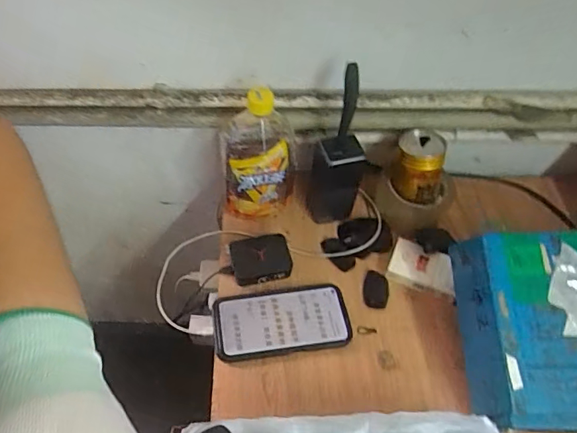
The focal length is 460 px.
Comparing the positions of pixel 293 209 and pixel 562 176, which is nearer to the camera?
pixel 293 209

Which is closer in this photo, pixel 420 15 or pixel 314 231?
pixel 420 15

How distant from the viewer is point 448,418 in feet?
1.379

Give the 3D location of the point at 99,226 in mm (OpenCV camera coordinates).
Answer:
(-376, 20, 883)

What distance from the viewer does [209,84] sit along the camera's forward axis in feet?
1.987

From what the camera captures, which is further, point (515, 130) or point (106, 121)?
point (515, 130)

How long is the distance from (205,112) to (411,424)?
0.433 meters

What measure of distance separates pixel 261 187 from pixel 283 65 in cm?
15.5

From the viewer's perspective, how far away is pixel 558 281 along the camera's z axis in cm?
49.8

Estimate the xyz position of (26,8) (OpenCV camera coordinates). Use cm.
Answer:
(-30.1, -24.0, 50.4)

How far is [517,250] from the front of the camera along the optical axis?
501mm

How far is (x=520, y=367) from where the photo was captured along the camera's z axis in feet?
1.536

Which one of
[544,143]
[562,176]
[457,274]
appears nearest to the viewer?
[457,274]

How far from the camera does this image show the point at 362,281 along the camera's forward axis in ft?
2.052

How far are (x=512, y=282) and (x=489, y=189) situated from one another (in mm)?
274

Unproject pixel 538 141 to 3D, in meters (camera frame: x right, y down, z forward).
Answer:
(0.359, -0.108, 0.703)

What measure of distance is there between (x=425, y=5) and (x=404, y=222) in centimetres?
28.6

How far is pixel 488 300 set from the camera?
491 millimetres

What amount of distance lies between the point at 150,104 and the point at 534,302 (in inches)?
19.69

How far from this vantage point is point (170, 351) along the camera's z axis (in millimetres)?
785

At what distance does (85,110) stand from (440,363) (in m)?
0.553

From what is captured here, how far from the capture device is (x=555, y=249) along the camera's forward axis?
50.7 centimetres

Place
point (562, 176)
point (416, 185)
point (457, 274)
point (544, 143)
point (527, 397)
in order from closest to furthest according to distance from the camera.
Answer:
point (527, 397)
point (457, 274)
point (416, 185)
point (544, 143)
point (562, 176)
